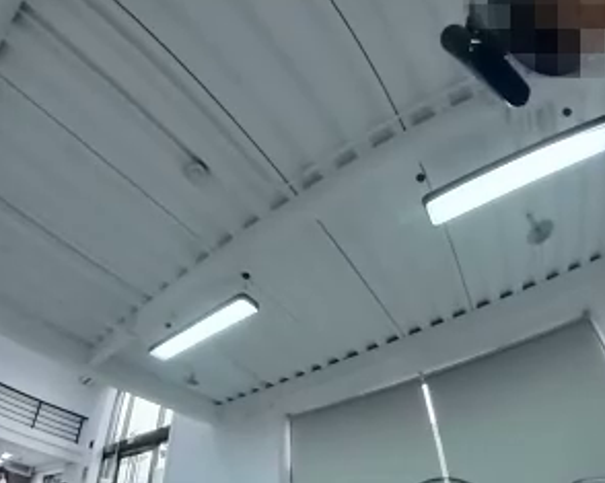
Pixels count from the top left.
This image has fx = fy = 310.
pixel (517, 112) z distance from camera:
1.45 m.
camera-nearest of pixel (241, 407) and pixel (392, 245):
Pixel (392, 245).
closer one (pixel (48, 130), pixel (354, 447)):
Pixel (48, 130).
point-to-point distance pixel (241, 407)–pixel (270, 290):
2.12 m.
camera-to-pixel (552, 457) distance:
1.73 m.
